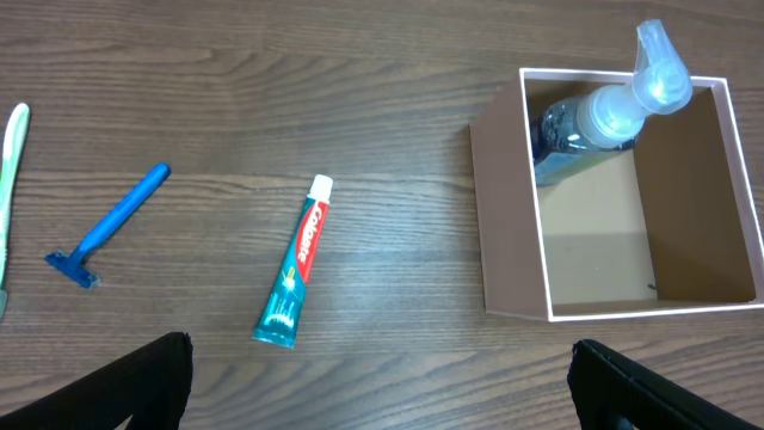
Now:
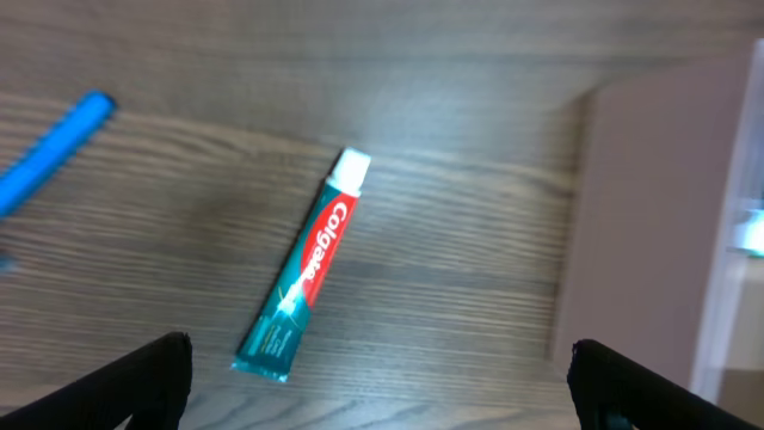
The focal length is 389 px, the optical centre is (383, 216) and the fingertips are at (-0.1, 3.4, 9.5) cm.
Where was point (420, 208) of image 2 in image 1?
[372, 211]
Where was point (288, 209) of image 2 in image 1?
[283, 222]
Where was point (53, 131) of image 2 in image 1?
[133, 189]
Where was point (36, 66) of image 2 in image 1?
[122, 154]
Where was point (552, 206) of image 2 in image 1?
[461, 199]
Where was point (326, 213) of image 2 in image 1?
[308, 215]
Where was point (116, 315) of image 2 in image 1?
[170, 311]
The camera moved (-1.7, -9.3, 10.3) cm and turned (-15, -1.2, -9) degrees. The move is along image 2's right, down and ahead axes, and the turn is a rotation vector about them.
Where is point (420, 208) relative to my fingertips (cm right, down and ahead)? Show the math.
Same point in image 1: (372, 211)
Lens distortion: small
Corrected for the turn = (372, 211) rotated by (15, 1.2, 9) degrees = (389, 106)
Disparity in y = 106 − 208 = -102 px
Pixels from centre = 106 − 216 = -110 px
Depth = (focal length × move down − pixels from centre × move ahead) ÷ disparity = (389 × (-9.3) − (-110) × 10.3) ÷ (-102) = (-3617.7 − (-1133)) ÷ (-102) = -2484.7 ÷ (-102) = 24.4 cm
Right of the camera = (x − centre x) × depth ÷ focal length = (420 − 383) × 24.4 ÷ 389 = 2.3 cm
Down from the camera = (y − centre y) × depth ÷ focal length = (208 − 216) × 24.4 ÷ 389 = -0.5 cm
Offset = (right, down, depth) − fingertips = (2.3, -0.5, 24.4) − (-0.1, 3.4, 9.5) = (2.4, -3.9, 14.9) cm
Would closing now pinch that exact spot? no
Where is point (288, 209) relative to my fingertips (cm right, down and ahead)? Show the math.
Same point in image 1: (283, 222)
Lens distortion: small
Corrected for the turn = (283, 222) rotated by (15, 1.2, 9) degrees = (297, 103)
Disparity in y = 103 − 209 = -106 px
Pixels from centre = 103 − 216 = -113 px
Depth = (focal length × move down − pixels from centre × move ahead) ÷ disparity = (389 × (-9.3) − (-113) × 10.3) ÷ (-106) = (-3617.7 − (-1163.9)) ÷ (-106) = -2453.8 ÷ (-106) = 23.1 cm
Right of the camera = (x − centre x) × depth ÷ focal length = (288 − 383) × 23.1 ÷ 389 = -5.6 cm
Down from the camera = (y − centre y) × depth ÷ focal length = (209 − 216) × 23.1 ÷ 389 = -0.4 cm
Offset = (right, down, depth) − fingertips = (-5.6, -0.4, 23.1) − (-0.1, 3.4, 9.5) = (-5.5, -3.8, 13.6) cm
Would closing now pinch that exact spot? no
